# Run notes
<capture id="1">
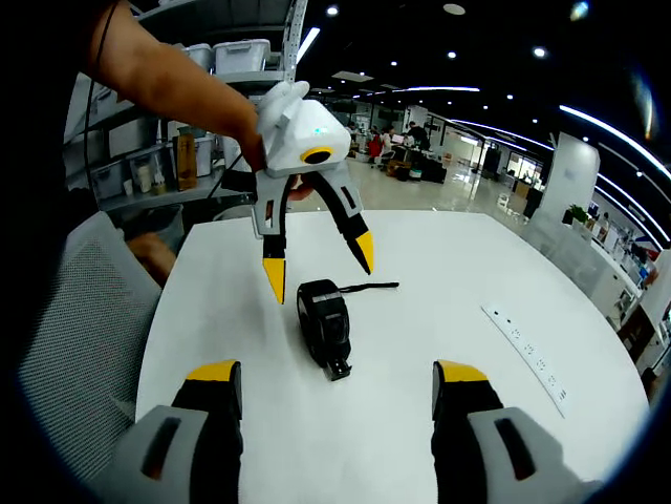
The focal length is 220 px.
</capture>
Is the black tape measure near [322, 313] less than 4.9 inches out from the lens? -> nope
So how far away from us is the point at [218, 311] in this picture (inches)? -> ~11.6 inches
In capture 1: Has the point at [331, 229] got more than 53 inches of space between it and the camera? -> nope
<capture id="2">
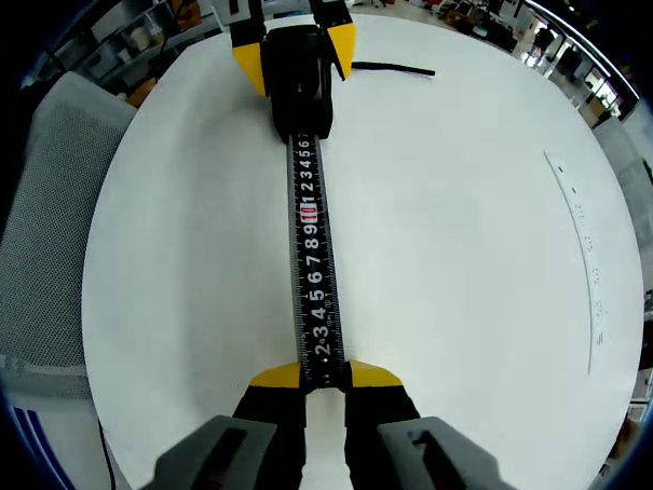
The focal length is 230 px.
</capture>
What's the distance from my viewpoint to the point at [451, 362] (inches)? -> ~4.5 inches
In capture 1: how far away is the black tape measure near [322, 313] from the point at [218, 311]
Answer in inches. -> ~7.1 inches
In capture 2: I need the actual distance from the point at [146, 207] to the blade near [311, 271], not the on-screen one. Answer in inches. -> ~6.6 inches
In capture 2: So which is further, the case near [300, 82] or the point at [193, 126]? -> the point at [193, 126]
